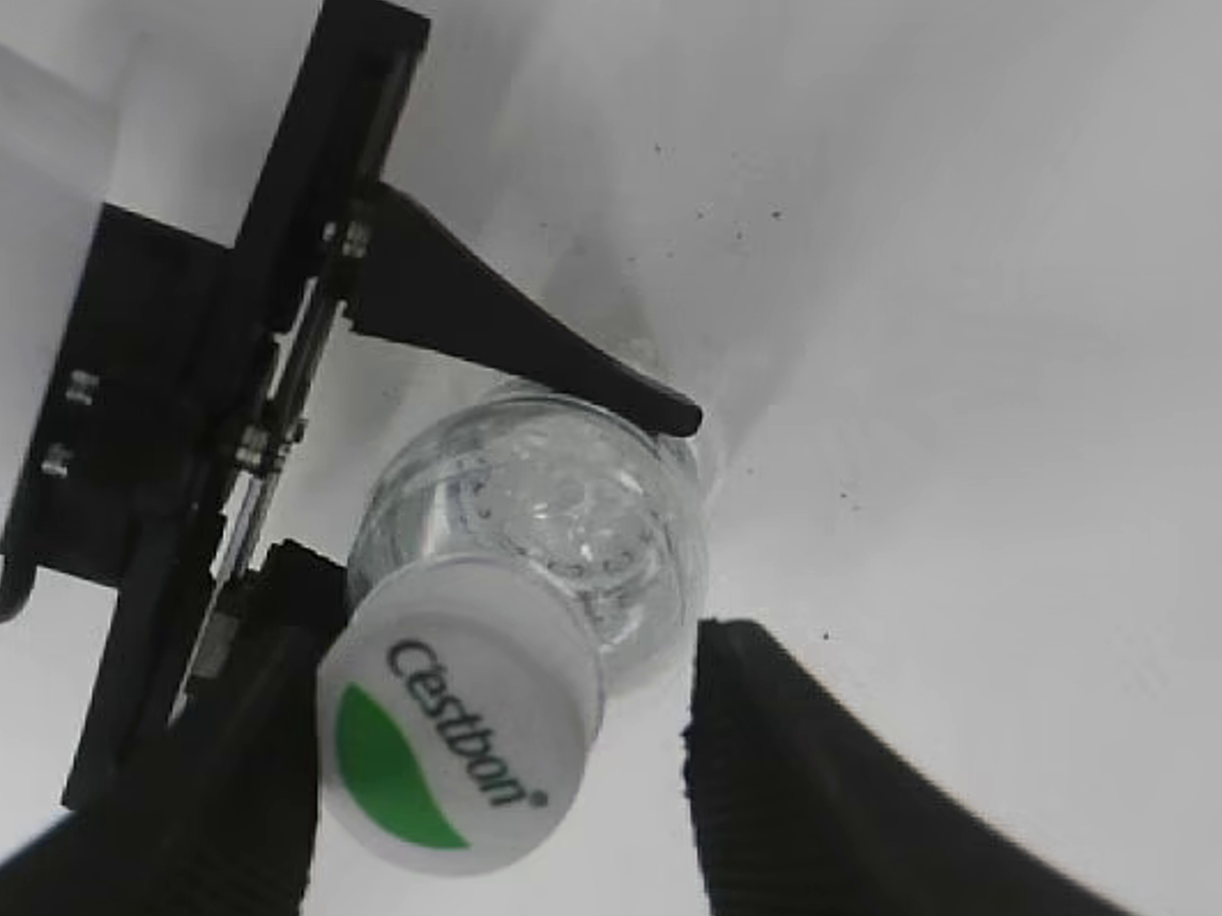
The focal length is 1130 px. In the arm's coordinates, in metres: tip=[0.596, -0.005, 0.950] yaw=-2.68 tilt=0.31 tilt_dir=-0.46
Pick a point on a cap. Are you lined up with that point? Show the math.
Cap: pixel (459, 746)
Where the gripper would land: (505, 710)
Error right in the image ≈ -0.004 m
Error up in the image ≈ 0.000 m
Image right, in the arm's axes = (cos(yaw), sin(yaw)) = (cos(-2.68), sin(-2.68)) = (-0.895, -0.445)
Image up, in the arm's axes = (-sin(yaw), cos(yaw)) = (0.445, -0.895)
Move = error right × image right + error up × image up = -0.004 × (-0.895, -0.445) + 0.000 × (0.445, -0.895) = (0.004, 0.002) m
Goal = tip + move = (0.596, -0.005) + (0.004, 0.002) = (0.600, -0.003) m
Length of the move = √(0.004² + 0.002²) = 0.004 m
Lined up (within 0.02 m)? 0.004 < 0.02, so yes
